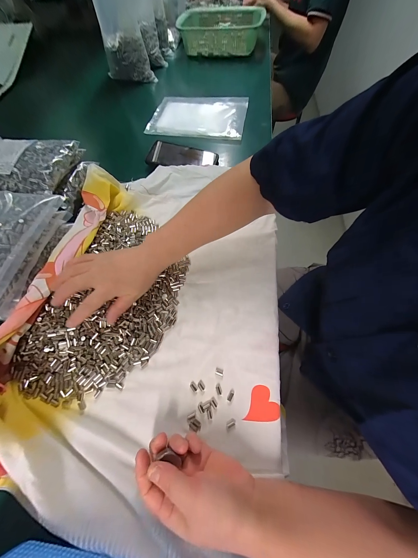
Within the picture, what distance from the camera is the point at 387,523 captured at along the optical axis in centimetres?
18.3

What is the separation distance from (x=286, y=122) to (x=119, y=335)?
1458mm

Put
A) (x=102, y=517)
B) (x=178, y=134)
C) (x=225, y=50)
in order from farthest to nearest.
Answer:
(x=225, y=50) → (x=178, y=134) → (x=102, y=517)

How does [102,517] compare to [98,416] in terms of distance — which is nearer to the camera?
[102,517]

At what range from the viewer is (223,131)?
0.508 m

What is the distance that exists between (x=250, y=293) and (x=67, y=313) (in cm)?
28.4

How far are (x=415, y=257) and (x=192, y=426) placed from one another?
293 mm

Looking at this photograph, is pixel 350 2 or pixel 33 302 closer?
pixel 33 302

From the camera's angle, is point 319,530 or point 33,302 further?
point 33,302

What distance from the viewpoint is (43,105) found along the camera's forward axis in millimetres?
874

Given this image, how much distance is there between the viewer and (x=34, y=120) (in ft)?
2.938

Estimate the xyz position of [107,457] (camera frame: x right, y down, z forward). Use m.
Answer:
(-0.120, 0.212, 0.237)

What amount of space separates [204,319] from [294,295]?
248 millimetres

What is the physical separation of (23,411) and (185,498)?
235 millimetres

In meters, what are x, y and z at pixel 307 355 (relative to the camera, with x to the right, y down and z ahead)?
(0.189, 0.146, 0.383)

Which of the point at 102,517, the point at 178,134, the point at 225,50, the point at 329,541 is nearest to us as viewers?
the point at 329,541

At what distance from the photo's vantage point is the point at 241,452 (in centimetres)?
24.3

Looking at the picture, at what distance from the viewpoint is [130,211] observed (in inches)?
16.38

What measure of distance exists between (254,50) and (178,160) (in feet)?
2.153

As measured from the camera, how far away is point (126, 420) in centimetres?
26.0

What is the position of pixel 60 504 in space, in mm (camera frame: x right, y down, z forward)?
(-147, 223, 197)

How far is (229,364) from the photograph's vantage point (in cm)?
28.5

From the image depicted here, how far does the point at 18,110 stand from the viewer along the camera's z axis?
85.2cm
